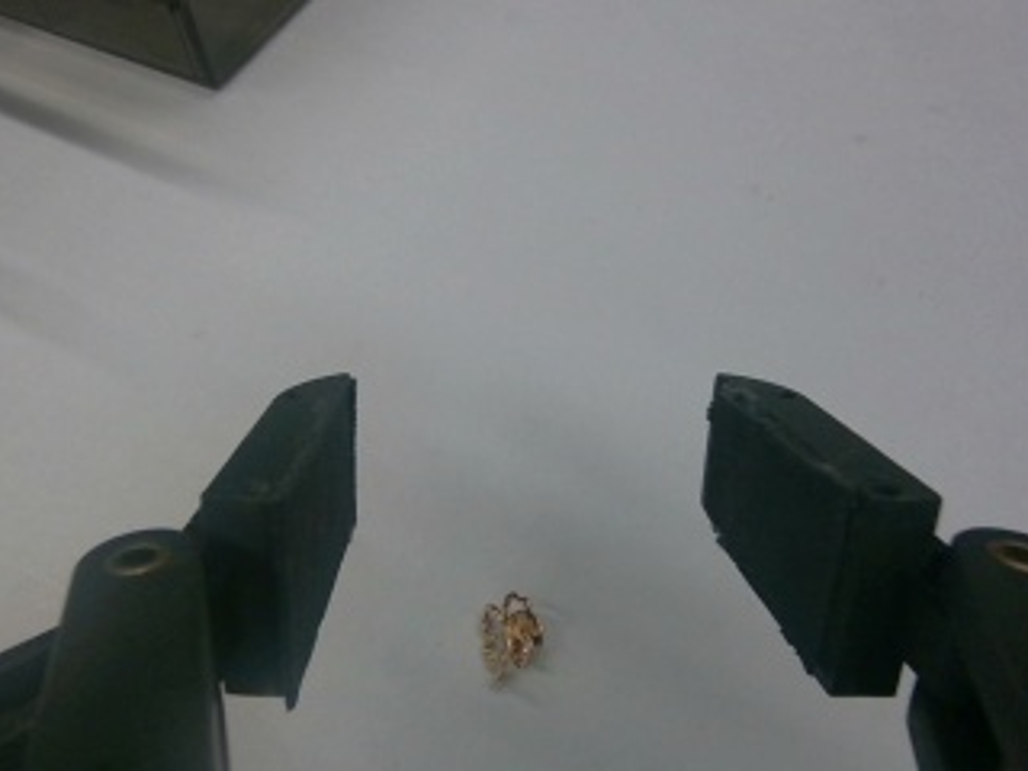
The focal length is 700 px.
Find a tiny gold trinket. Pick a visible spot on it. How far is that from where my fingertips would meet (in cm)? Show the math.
Where the fingertips would meet: pixel (523, 425), depth ≈ 11.2 cm
Tiny gold trinket: pixel (515, 634), depth ≈ 15.8 cm
Ahead = object depth - fingertip depth = 15.8 - 11.2 = 4.6 cm
Right of the fingertips ≈ 0.2 cm
Down from the fingertips ≈ 5.0 cm
Distance = √(ahead² + right² + down²) = √(4.6² + 0.2² + 5.0²) = 6.8 cm
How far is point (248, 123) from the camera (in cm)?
26.2
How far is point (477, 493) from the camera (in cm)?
18.9
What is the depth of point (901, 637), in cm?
7.0
